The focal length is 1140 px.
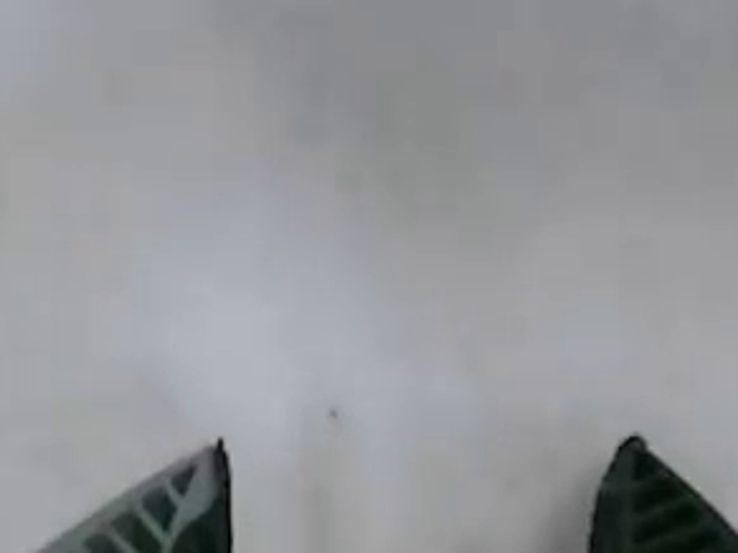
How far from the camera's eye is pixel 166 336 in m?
0.153

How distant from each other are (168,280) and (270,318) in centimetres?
1.6

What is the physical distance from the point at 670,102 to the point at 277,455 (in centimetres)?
6.5

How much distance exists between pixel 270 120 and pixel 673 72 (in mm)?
51

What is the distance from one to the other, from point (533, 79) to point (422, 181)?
0.060 feet

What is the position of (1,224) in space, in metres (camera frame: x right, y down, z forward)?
(-0.053, -0.007, 0.161)

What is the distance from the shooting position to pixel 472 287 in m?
0.142

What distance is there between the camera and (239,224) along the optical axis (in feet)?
0.496

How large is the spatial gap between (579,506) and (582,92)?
0.162 feet

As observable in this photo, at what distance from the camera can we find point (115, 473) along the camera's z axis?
0.152 m

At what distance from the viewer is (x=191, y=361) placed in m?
0.151

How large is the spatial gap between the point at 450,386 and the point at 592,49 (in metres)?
0.044

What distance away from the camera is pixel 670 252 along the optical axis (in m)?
0.136

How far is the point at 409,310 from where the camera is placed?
14.4cm

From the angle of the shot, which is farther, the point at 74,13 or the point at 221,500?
the point at 74,13

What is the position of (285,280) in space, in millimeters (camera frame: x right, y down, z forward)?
(-11, 0, 149)

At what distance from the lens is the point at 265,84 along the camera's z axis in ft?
0.499

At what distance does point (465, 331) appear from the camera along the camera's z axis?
0.142m

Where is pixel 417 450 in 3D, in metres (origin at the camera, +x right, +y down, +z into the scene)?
(0.006, 0.021, 0.142)
